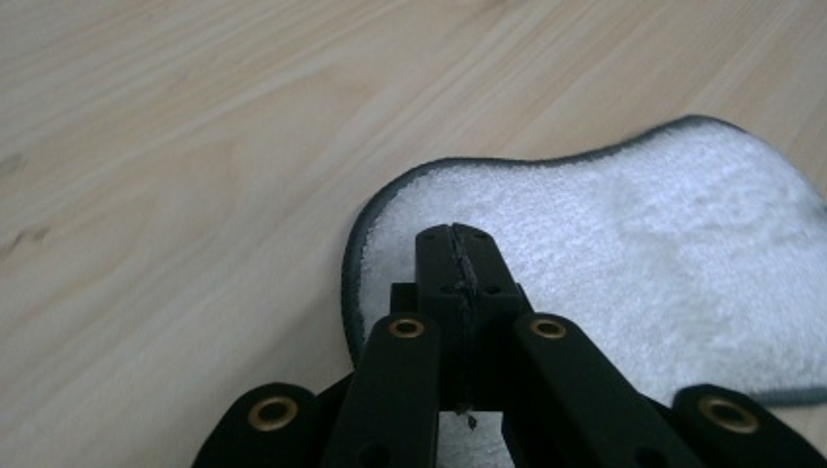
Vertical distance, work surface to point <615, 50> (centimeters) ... 0.0
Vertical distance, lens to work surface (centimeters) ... 12.6
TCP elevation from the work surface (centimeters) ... 2.1
